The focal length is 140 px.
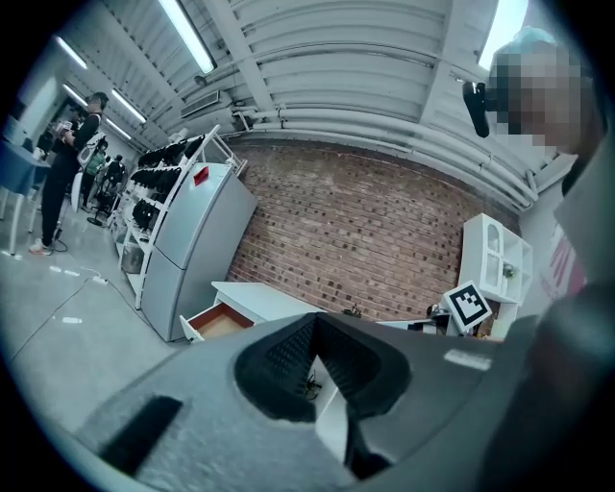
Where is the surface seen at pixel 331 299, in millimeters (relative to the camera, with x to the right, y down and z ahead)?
(166, 495, 1173)

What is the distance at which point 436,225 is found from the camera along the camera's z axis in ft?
3.778

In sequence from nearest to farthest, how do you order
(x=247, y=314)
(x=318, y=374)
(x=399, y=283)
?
1. (x=247, y=314)
2. (x=318, y=374)
3. (x=399, y=283)

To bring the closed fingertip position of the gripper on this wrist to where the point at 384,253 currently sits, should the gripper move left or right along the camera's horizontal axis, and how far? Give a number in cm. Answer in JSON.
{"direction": "right", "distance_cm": 63.5}

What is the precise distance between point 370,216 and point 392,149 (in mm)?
929

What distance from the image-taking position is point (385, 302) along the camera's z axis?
1.086 metres

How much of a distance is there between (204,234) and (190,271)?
297 millimetres

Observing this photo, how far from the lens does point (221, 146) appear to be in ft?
4.360

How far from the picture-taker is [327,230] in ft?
4.377

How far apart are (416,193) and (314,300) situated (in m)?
1.456

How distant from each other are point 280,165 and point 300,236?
976mm

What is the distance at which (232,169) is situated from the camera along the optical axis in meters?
0.978

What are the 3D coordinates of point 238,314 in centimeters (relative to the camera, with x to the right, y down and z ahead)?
(-45.9, 46.6, 80.2)

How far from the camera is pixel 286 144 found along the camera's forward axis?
1741 millimetres

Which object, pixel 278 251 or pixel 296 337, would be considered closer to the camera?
pixel 296 337

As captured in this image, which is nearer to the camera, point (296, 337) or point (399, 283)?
point (296, 337)

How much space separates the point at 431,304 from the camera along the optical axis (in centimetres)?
99.8

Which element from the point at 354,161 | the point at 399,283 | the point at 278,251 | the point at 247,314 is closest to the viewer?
the point at 247,314

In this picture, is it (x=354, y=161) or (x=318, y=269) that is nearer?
(x=318, y=269)

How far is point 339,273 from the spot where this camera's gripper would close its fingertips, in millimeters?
1154

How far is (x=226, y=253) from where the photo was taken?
124.5cm

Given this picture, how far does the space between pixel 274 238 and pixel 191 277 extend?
0.800 meters

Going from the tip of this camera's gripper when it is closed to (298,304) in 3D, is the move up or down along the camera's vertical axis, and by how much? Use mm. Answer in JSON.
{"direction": "down", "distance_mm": 448}

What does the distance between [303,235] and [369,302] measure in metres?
0.833

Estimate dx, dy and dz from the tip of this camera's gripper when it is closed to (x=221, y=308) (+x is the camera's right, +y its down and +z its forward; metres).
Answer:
(-0.592, 0.388, 0.693)

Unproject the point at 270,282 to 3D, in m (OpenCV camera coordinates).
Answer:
(-0.383, 0.384, 1.301)

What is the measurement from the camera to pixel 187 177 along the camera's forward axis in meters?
1.026
